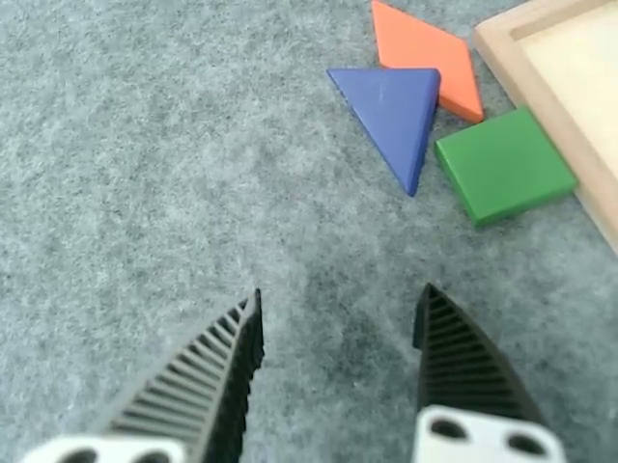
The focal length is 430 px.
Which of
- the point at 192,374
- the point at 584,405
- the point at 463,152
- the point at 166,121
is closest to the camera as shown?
the point at 192,374

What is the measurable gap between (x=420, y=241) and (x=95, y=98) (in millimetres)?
171

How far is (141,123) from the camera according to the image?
0.205 metres

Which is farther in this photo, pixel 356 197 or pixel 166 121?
pixel 166 121

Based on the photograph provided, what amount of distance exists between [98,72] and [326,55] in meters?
0.116

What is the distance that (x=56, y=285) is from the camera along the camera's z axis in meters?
0.185

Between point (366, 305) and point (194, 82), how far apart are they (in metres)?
0.133

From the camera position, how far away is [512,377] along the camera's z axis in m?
0.089

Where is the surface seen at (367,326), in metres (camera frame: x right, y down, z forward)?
(0.021, 0.033, 0.156)

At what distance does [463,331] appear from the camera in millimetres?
106

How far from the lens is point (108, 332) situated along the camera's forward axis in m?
0.174

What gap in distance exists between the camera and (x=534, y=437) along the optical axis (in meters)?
0.073

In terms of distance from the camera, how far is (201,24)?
0.219m

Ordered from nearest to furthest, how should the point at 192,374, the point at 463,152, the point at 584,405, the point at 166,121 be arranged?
1. the point at 192,374
2. the point at 584,405
3. the point at 463,152
4. the point at 166,121

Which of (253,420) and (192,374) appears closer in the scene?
(192,374)

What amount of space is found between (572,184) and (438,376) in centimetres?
9.7

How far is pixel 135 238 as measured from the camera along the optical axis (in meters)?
0.186

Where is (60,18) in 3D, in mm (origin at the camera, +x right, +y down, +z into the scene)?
(-135, -118, 239)

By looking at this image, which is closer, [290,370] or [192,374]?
[192,374]

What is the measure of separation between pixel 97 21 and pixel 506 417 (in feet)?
0.850

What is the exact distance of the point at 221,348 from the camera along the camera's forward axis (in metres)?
0.103

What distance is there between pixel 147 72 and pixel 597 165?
0.653ft

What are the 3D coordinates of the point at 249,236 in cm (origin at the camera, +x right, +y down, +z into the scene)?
(-2.3, 0.1, 17.6)
